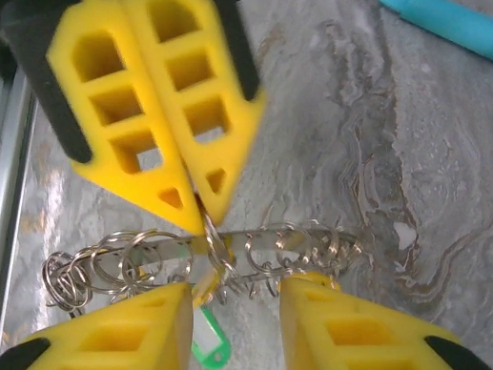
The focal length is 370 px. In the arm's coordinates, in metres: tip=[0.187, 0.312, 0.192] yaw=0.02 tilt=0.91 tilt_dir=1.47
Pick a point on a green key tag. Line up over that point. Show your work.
Green key tag: pixel (211, 348)
Going straight down, the gripper lands at: (197, 326)
Error right in the picture ≈ 0.009 m
Error up in the picture ≈ -0.013 m
Picture right, in the arm's axes = (cos(yaw), sin(yaw)) = (cos(0.02), sin(0.02)) = (1.000, 0.020)
Picture up, in the arm's axes = (-sin(yaw), cos(yaw)) = (-0.020, 1.000)
Move = error right · picture right + error up · picture up = 0.009 · (1.000, 0.020) + (-0.013) · (-0.020, 1.000) = (0.009, -0.013) m
New position = tip + move = (0.187, 0.312) + (0.009, -0.013) = (0.196, 0.299) m
Length of the move = √(0.009² + (-0.013)²) = 0.016 m
Lined up before the move (within 0.02 m)? 0.016 < 0.02, so yes
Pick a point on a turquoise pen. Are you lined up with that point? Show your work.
Turquoise pen: pixel (491, 38)
Going straight down, the gripper lands at: (197, 326)
Error right in the picture ≈ 0.277 m
Error up in the picture ≈ 0.251 m
Picture right, in the arm's axes = (cos(yaw), sin(yaw)) = (cos(0.02), sin(0.02)) = (1.000, 0.020)
Picture up, in the arm's axes = (-sin(yaw), cos(yaw)) = (-0.020, 1.000)
Move = error right · picture right + error up · picture up = 0.277 · (1.000, 0.020) + 0.251 · (-0.020, 1.000) = (0.272, 0.257) m
New position = tip + move = (0.187, 0.312) + (0.272, 0.257) = (0.459, 0.569) m
Length of the move = √(0.272² + 0.257²) = 0.374 m
Lined up (within 0.02 m)? 0.374 ≥ 0.02, so no
